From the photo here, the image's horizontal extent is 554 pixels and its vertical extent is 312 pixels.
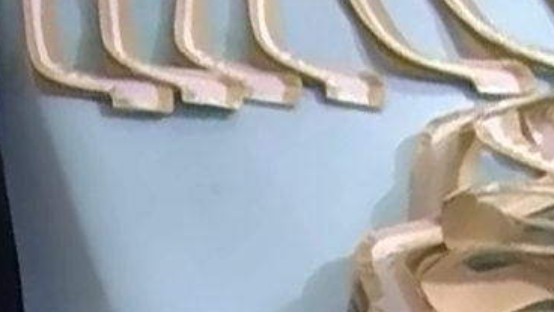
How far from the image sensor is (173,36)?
28.90 inches

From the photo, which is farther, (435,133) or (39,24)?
(39,24)

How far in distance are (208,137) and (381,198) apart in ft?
0.37

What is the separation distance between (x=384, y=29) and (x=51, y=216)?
28.5cm

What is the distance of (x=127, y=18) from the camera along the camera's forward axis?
75.1 cm

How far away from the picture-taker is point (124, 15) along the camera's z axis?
2.479 feet

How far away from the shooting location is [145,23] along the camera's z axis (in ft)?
2.46

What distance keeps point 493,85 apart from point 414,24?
0.10m

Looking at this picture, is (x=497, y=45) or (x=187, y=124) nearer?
(x=187, y=124)

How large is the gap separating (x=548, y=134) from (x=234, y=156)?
0.599ft

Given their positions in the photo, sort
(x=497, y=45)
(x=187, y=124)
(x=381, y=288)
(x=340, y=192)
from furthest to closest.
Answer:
(x=497, y=45) > (x=187, y=124) > (x=340, y=192) > (x=381, y=288)

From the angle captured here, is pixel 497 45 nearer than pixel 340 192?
No

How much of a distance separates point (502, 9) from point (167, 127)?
1.010 feet

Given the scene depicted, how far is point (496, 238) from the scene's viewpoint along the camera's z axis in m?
0.47

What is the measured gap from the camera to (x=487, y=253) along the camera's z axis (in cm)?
46.9

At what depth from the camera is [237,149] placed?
0.61 metres

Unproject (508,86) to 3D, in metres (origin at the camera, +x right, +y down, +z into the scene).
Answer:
(0.149, -0.045, 0.685)

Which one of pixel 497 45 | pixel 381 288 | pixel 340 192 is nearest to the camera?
pixel 381 288

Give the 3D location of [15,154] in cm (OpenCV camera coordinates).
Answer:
(-17.8, -0.1, 69.3)

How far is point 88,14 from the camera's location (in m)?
0.77

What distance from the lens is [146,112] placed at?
64.1cm

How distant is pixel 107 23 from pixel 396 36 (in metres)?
0.21

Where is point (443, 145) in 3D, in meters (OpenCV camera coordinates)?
(0.096, -0.006, 0.606)
